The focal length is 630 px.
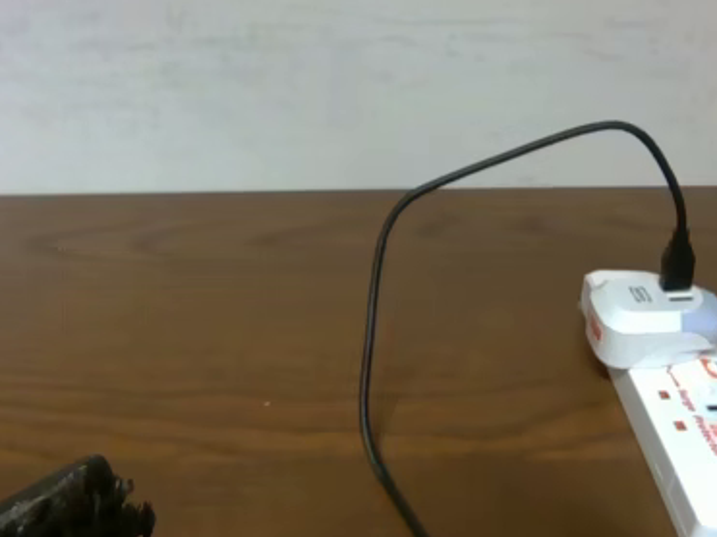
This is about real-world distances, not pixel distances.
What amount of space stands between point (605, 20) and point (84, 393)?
1.628 feet

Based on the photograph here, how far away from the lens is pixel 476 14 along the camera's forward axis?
53.7 cm

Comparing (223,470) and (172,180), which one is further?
(172,180)

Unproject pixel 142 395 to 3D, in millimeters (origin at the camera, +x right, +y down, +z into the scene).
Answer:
(-123, 73, 374)

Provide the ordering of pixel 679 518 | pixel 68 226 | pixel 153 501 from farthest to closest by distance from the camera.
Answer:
pixel 68 226 > pixel 153 501 > pixel 679 518

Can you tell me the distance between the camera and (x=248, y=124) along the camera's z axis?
23.73 inches

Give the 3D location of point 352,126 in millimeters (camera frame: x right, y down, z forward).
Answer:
(-3, -133, 596)

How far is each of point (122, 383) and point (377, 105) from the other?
1.096 ft

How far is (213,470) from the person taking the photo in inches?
12.54

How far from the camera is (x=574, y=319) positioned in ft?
1.340

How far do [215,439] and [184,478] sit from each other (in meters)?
0.028

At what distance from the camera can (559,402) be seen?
13.42 inches

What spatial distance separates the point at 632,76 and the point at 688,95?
2.29 inches

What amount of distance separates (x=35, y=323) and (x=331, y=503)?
0.883 feet

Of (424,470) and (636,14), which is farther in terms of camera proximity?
(636,14)

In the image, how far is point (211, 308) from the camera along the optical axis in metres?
0.451

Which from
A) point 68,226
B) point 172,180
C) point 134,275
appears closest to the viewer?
point 134,275

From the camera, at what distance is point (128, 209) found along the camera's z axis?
617mm

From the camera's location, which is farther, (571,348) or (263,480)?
(571,348)

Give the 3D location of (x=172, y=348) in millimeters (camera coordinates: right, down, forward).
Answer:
(-117, 51, 412)

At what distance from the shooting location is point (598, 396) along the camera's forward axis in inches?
13.51

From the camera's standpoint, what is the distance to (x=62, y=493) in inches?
3.44

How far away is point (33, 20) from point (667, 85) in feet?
1.844
